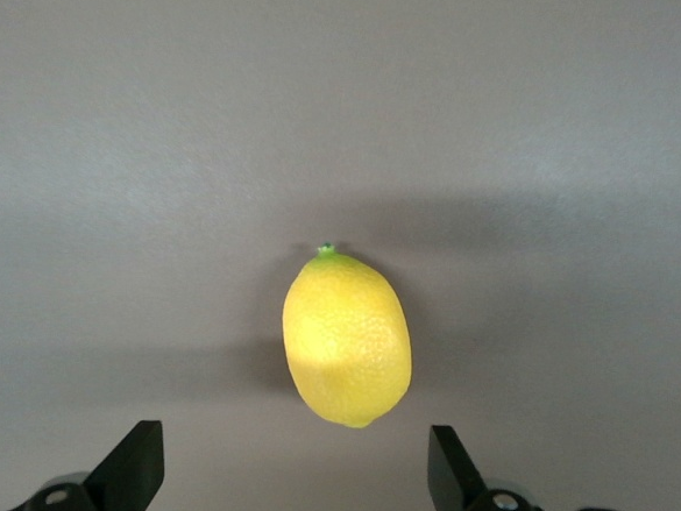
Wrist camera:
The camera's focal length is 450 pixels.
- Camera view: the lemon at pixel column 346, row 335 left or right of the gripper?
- Right
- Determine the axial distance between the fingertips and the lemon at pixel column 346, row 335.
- 41 millimeters
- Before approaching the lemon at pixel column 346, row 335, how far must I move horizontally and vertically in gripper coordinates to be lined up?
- Right by 20 millimeters; up by 32 millimeters
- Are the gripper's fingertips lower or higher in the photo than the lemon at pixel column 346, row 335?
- Lower
